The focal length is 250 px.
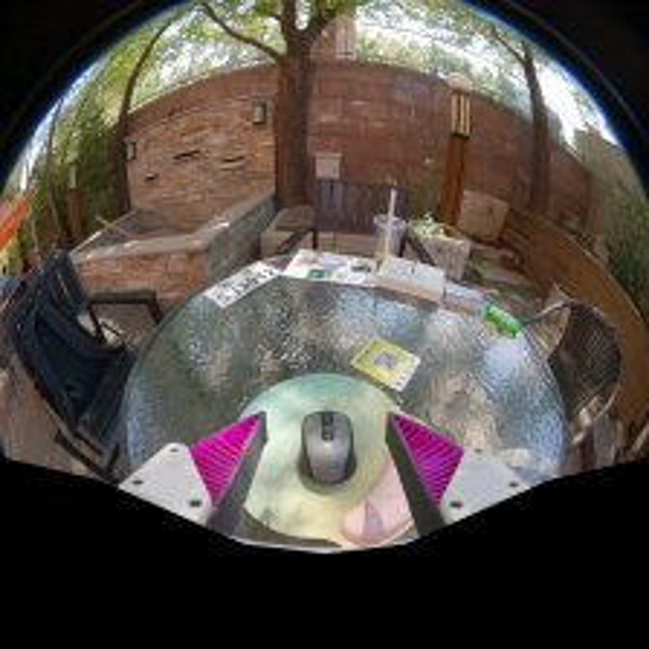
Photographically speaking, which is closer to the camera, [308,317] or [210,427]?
[210,427]

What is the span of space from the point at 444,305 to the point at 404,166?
3.098 meters

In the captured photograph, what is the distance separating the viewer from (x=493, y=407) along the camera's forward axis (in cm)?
30.7

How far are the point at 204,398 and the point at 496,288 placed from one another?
8.768 ft

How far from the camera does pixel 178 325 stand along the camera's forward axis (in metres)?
0.422

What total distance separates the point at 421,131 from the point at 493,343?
10.911 ft

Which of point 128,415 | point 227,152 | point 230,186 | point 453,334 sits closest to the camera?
point 128,415

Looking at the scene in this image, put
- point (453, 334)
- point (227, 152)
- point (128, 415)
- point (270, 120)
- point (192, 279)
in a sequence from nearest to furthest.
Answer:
point (128, 415) < point (453, 334) < point (192, 279) < point (270, 120) < point (227, 152)

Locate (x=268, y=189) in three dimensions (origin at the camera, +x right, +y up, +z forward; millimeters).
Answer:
(-726, 1710, 2865)

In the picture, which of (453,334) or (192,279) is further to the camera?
(192,279)

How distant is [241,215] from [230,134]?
1.546 m

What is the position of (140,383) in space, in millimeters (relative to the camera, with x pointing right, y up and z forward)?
(-291, -95, 313)

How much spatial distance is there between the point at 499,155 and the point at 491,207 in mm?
916

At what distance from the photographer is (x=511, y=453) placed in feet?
0.792

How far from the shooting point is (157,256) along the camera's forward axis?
60.06 inches

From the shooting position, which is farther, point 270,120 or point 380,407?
point 270,120

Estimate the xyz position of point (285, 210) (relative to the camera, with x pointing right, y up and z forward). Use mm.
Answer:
(-462, 1332, 2745)

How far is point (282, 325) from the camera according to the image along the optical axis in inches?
17.19

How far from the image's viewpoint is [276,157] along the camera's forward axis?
255.2 cm

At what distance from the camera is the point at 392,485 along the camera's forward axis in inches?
8.36

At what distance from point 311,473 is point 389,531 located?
106 millimetres

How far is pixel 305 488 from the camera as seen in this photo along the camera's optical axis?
22.5 cm

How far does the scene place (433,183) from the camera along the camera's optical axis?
110.54 inches
